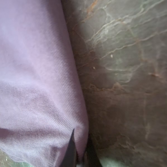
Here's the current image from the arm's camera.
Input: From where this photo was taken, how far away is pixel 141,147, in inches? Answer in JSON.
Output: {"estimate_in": 3.0}
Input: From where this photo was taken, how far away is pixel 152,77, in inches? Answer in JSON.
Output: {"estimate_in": 2.7}
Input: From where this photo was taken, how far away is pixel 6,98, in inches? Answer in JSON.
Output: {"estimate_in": 5.1}
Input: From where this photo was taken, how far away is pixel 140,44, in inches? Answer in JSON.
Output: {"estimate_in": 2.8}
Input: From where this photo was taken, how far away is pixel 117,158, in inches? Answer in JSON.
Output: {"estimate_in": 3.5}
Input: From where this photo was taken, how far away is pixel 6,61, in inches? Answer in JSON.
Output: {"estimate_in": 4.2}
